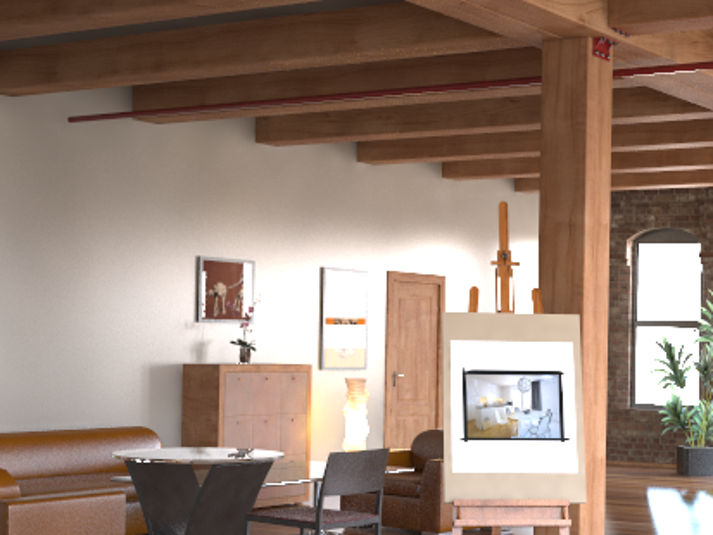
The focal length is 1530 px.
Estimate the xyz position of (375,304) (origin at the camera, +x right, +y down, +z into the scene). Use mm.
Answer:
(190, 361, 14853)

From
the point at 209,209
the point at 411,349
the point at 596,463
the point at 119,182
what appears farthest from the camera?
the point at 411,349

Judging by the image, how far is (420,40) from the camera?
888cm

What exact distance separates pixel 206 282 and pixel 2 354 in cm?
217

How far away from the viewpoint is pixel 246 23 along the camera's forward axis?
381 inches

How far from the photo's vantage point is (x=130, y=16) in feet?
27.5

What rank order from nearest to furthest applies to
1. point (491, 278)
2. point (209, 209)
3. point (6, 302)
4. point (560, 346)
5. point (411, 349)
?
1. point (560, 346)
2. point (6, 302)
3. point (209, 209)
4. point (411, 349)
5. point (491, 278)

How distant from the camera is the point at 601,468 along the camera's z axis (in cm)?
830

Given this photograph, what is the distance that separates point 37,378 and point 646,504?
5.45 meters

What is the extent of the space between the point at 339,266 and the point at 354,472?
27.8ft

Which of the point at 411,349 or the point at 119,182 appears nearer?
the point at 119,182

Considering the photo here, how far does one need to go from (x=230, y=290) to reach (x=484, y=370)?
591cm

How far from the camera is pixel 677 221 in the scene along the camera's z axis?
1780 centimetres

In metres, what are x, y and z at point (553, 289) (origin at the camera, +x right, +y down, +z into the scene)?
(1.07, 0.12, 8.27)

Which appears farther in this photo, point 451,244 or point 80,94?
point 451,244

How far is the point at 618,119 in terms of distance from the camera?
1145cm

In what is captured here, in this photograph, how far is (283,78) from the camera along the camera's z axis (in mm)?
11389

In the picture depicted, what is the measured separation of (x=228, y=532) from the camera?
21.6 ft

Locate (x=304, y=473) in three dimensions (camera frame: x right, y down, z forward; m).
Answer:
(-0.33, 1.32, 9.81)

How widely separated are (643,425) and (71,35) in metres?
9.85

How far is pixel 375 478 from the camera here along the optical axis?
6.09m

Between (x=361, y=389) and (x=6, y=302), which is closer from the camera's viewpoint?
(x=6, y=302)

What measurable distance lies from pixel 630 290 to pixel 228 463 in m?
12.5
